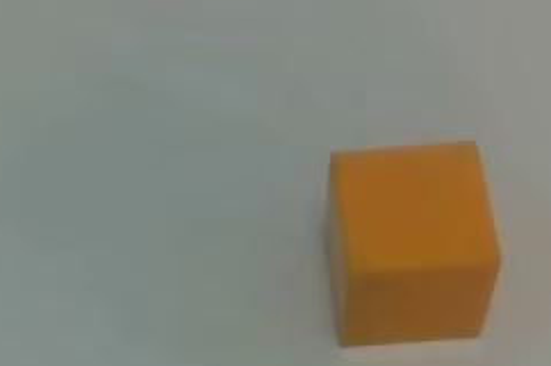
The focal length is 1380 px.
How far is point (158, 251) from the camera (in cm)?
41.8
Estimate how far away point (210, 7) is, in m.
0.465
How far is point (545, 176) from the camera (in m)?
0.419
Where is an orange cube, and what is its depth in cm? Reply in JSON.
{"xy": [413, 239], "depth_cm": 36.3}
